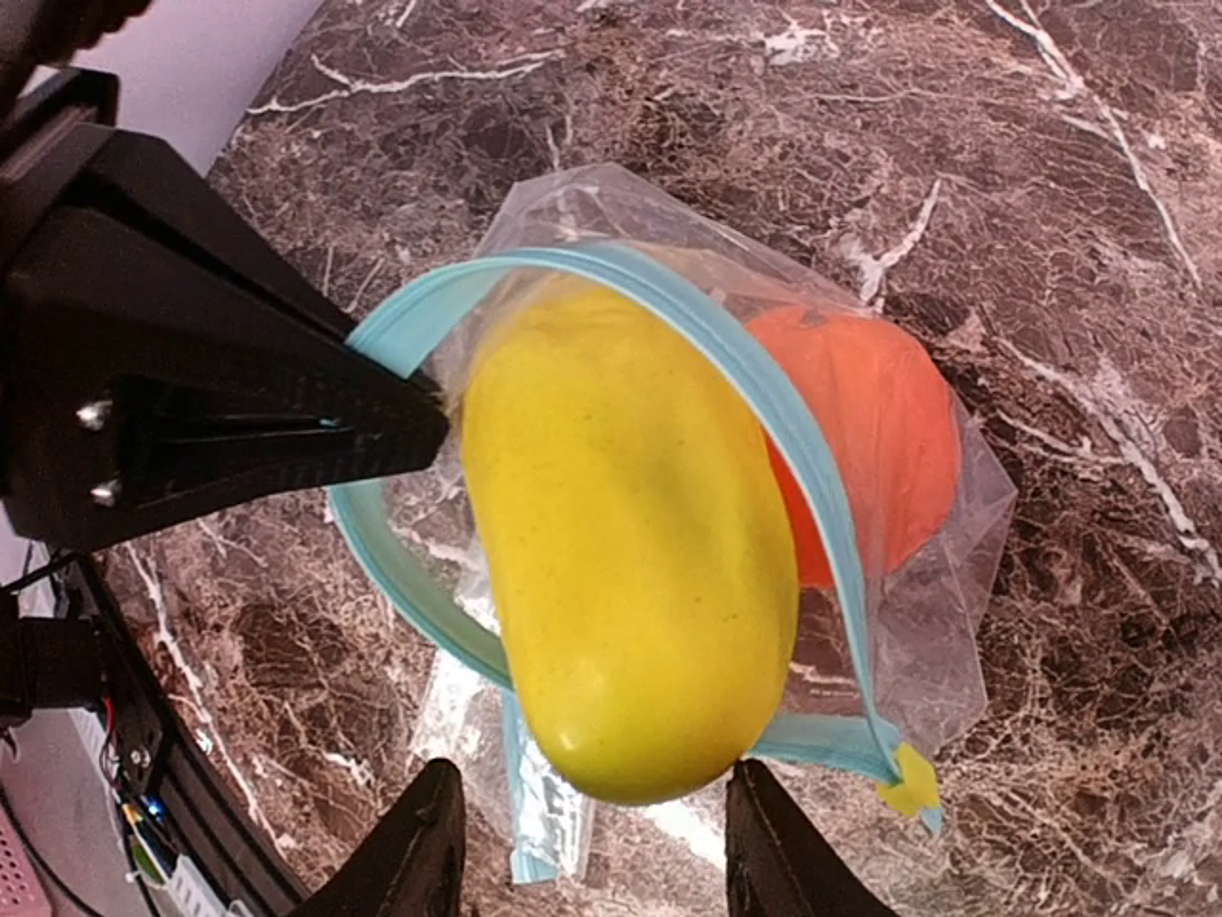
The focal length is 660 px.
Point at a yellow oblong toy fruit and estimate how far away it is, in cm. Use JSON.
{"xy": [631, 507], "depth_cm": 8.9}
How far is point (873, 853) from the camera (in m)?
0.173
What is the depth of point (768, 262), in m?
0.216
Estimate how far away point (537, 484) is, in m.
0.096
